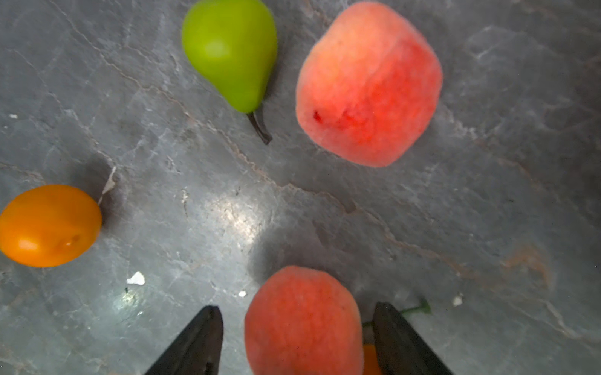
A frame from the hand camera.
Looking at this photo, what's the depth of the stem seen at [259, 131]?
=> It's roughly 10.2cm from the lens.
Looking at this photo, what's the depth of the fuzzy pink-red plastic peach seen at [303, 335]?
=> It's roughly 7.8cm from the lens.
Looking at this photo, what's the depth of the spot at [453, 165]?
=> It's roughly 9.6cm from the lens.
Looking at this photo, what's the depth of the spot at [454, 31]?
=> It's roughly 8.8cm from the lens.
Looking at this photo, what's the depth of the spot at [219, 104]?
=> It's roughly 10.5cm from the lens.
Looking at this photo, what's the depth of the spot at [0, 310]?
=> It's roughly 14.8cm from the lens.
